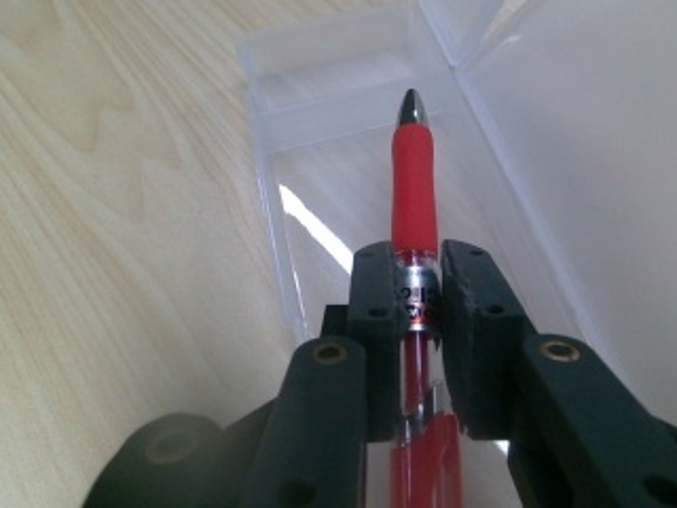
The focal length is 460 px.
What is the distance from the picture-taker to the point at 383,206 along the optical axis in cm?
15.7

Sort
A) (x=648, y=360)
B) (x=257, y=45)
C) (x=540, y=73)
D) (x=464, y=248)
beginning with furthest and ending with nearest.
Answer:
(x=257, y=45) > (x=540, y=73) > (x=648, y=360) > (x=464, y=248)

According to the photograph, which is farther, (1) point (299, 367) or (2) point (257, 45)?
(2) point (257, 45)

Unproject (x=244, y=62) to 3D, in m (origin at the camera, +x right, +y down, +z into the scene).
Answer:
(-0.039, -0.080, 0.195)

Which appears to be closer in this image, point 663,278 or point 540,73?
point 663,278

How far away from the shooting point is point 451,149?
0.540 feet

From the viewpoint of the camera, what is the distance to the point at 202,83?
196 mm

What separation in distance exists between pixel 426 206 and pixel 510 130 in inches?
3.05

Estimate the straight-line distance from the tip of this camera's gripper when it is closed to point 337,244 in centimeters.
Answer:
4.6

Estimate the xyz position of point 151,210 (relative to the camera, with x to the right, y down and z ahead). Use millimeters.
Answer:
(-65, -15, 168)

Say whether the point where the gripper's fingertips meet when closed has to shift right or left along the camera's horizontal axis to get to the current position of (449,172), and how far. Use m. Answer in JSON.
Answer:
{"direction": "right", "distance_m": 0.021}

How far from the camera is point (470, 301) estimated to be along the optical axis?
3.05 inches

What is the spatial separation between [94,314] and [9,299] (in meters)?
0.031

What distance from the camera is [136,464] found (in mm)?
56

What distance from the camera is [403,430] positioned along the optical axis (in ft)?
0.270

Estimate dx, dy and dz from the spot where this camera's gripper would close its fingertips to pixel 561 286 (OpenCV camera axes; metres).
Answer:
(0.050, 0.004, 0.024)

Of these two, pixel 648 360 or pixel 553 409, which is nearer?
pixel 553 409

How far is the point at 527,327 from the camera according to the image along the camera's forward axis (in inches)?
2.87

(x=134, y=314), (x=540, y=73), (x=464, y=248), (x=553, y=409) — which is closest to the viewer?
(x=553, y=409)

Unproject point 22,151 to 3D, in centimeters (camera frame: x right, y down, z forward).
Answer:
(-12.2, -4.0, 18.9)

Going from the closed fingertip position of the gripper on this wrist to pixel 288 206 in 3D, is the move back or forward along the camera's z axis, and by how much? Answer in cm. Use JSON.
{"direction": "forward", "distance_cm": 5.0}

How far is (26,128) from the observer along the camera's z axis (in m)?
0.195

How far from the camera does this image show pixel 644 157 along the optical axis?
0.505 feet

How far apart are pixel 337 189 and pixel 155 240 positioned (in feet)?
0.211

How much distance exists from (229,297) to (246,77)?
9.7 centimetres

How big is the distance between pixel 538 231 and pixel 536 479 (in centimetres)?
9.8

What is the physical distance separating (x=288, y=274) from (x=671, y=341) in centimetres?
11.6
